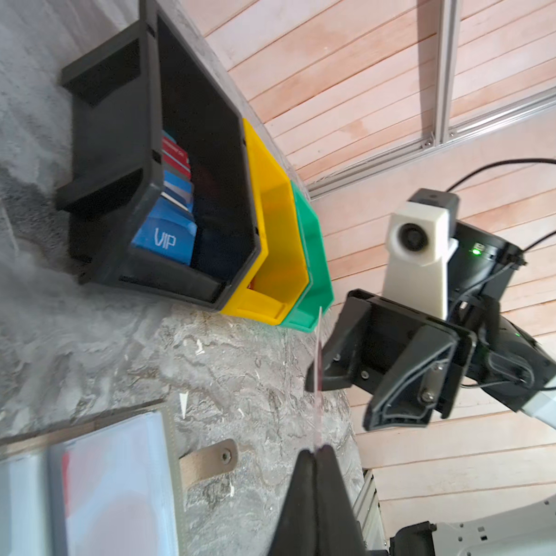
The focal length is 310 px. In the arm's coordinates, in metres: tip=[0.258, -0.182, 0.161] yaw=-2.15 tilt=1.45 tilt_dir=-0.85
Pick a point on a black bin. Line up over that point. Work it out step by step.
Black bin: at (143, 87)
Where the gripper would land: (4, 522)
Gap right in the image ≈ -0.090 m (measured parallel to the ground, though from here the point appears right of the landing spot)
Gap up in the image ≈ 0.179 m
Image right, in the arm's axes = (cos(yaw), sin(yaw)) = (cos(-2.15), sin(-2.15)) = (-0.547, -0.837)
Image up, in the arm's axes = (-sin(yaw), cos(yaw)) = (0.837, -0.547)
Move = gap right · image right + gap up · image up = -0.090 · (-0.547, -0.837) + 0.179 · (0.837, -0.547) = (0.199, -0.023) m
Goal = tip + move = (0.258, -0.182) + (0.199, -0.023) = (0.457, -0.205) m
Length of the move = √(0.199² + (-0.023)²) = 0.200 m
Lined up already (within 0.02 m)? 0.200 ≥ 0.02, so no
